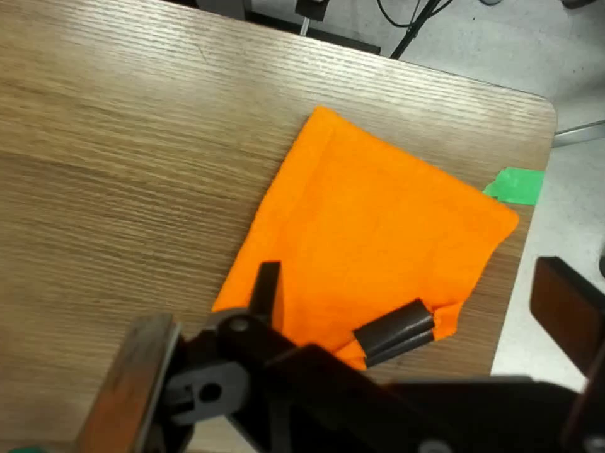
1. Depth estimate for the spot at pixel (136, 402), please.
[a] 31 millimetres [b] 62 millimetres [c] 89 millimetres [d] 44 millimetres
[c] 89 millimetres
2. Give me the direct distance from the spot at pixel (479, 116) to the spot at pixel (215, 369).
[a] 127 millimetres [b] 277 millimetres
[b] 277 millimetres
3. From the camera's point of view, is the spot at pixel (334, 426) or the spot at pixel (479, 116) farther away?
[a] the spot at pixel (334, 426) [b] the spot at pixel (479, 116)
[b] the spot at pixel (479, 116)
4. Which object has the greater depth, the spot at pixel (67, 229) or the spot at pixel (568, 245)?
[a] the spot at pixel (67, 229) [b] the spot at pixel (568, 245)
[b] the spot at pixel (568, 245)
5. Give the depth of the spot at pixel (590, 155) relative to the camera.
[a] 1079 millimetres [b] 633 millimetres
[a] 1079 millimetres
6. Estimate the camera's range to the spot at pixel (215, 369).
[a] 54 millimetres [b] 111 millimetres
[b] 111 millimetres
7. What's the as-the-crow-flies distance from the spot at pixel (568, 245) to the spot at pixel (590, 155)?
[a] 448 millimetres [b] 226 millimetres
[b] 226 millimetres
